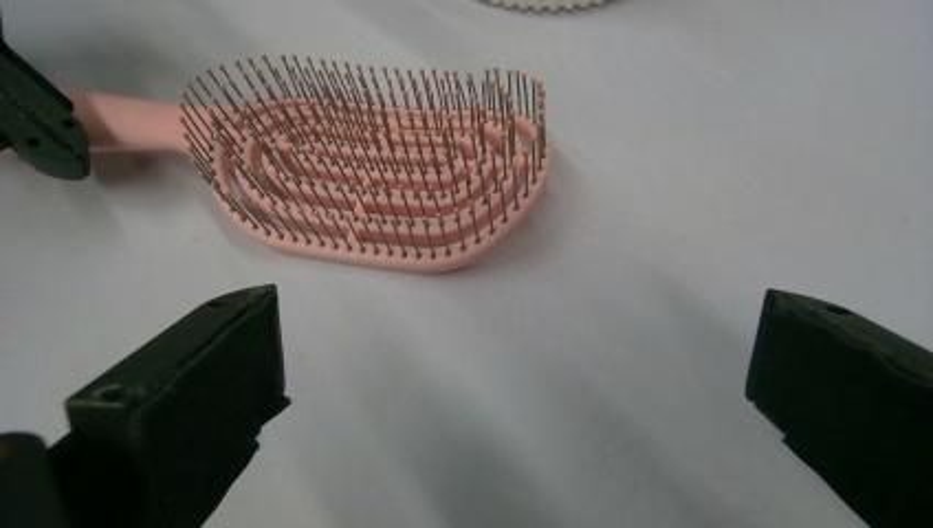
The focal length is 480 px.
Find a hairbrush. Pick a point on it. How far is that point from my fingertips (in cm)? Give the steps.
Where the fingertips would meet: pixel (503, 291), depth ~ 11.2 cm
Hairbrush: pixel (375, 166), depth ~ 16.5 cm
Forward = object depth - fingertip depth = 16.5 - 11.2 = 5.3 cm
Right of the fingertips ~ -4.0 cm
Down from the fingertips ~ -4.0 cm
Straight-line distance = sqrt(forward**2 + right**2 + down**2) = sqrt(5.3**2 + (-4.0)**2 + (-4.0)**2) = 7.8 cm
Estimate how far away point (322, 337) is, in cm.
14.8
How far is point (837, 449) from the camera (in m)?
0.073
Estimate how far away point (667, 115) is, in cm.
18.3
